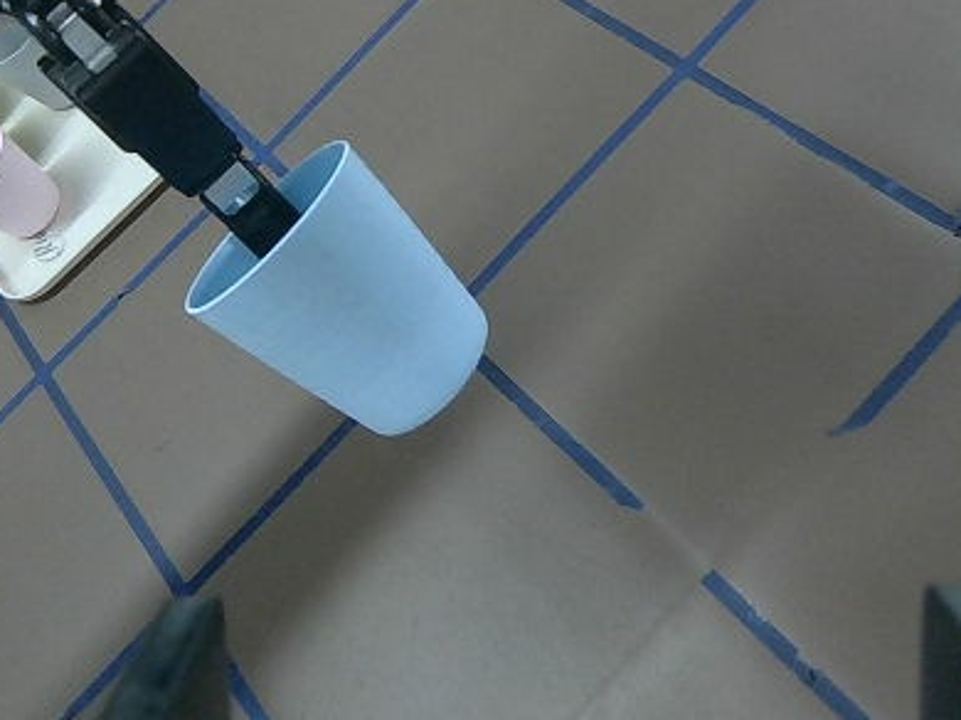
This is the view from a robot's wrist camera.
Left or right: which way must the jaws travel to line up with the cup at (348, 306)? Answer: left
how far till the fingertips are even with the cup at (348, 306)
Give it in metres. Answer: 0.266 metres
